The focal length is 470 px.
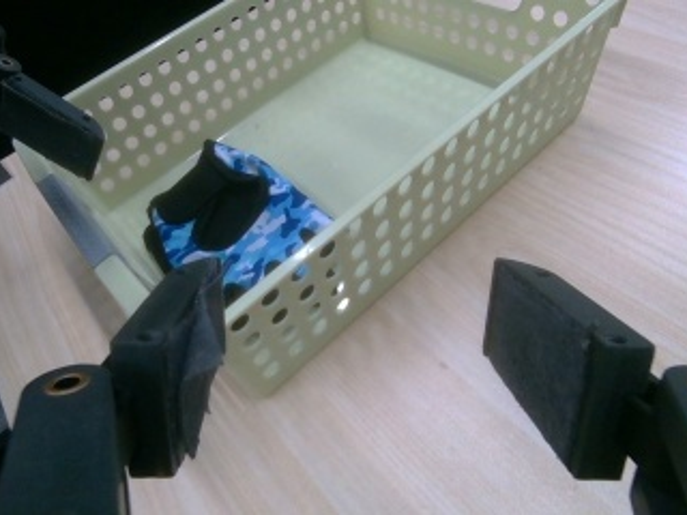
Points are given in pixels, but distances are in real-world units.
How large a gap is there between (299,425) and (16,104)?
0.176 metres

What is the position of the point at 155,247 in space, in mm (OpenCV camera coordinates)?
(-114, -6, 275)

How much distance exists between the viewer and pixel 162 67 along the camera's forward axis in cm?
30.3

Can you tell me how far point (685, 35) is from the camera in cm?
32.8

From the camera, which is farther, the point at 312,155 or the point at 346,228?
the point at 312,155

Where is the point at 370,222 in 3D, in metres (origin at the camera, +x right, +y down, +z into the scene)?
(0.011, -0.015, 0.194)

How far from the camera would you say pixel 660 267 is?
234mm

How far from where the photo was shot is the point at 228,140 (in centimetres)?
34.8

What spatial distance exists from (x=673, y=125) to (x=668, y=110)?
0.013m

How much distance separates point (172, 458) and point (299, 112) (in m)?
0.315

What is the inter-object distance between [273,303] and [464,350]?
99 millimetres

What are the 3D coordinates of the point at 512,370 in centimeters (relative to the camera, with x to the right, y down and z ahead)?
(3.4, 2.3, 9.5)

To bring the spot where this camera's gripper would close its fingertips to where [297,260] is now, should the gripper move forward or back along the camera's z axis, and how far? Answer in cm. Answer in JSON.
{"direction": "forward", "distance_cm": 5.4}

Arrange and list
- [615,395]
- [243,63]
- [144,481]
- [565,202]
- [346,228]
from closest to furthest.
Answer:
[615,395]
[346,228]
[144,481]
[565,202]
[243,63]

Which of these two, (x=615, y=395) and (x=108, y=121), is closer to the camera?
(x=615, y=395)

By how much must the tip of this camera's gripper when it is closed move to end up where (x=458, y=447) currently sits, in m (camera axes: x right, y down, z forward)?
(0.047, 0.072, 0.088)

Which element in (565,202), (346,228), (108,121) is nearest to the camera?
(346,228)

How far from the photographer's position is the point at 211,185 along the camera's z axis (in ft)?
0.899

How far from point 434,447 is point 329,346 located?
68 mm

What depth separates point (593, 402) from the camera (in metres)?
0.073

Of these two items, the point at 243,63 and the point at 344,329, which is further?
the point at 243,63

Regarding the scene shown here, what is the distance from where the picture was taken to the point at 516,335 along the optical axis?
9.3cm

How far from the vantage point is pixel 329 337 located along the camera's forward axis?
232 millimetres

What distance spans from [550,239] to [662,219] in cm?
5.5

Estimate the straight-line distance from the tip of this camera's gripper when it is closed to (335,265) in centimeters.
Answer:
8.6

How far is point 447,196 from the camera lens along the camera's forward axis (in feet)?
0.772

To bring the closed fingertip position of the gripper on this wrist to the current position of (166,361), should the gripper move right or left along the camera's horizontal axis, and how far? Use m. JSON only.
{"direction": "left", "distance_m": 0.027}
